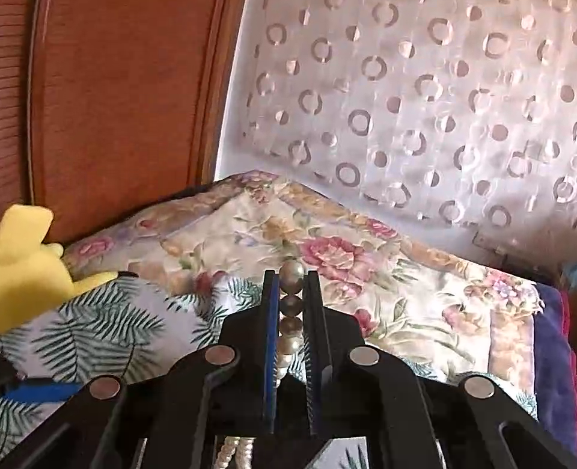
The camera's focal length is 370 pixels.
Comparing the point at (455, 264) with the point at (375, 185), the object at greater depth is the point at (375, 185).
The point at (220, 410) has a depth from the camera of 0.07 m.
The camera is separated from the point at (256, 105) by 2.25 m.
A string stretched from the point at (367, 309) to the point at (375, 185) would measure 1.25 m.
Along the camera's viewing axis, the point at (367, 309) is 1.01 m out.
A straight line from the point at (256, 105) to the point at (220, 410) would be 2.35 m long.
